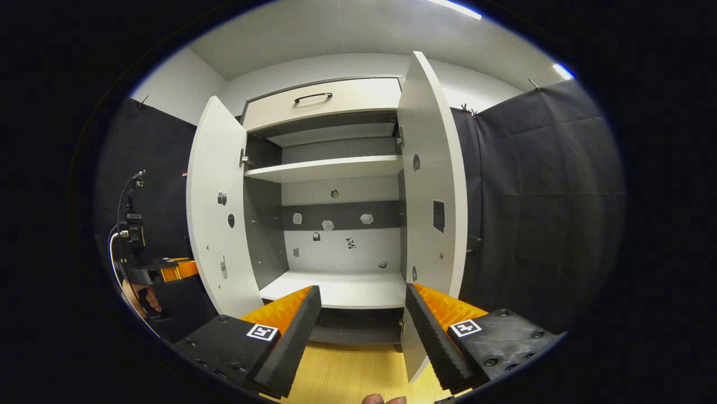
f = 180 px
Please compute the straight-line distance between the surface at (376, 286) and the surface at (344, 96). 68.1 cm
For my depth test, please say which of the surface at (487, 233) and the surface at (354, 122) is the farther object. The surface at (487, 233)
I'd like the distance from the camera to the bottom shelf. 53.8 cm
